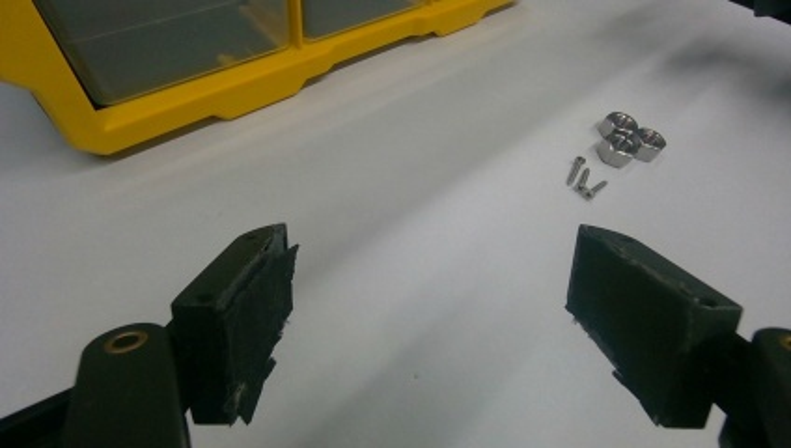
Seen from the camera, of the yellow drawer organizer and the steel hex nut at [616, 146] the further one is the steel hex nut.
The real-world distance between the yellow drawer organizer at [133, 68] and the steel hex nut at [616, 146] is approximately 11.3 in.
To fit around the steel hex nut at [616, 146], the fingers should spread 0.9 in.
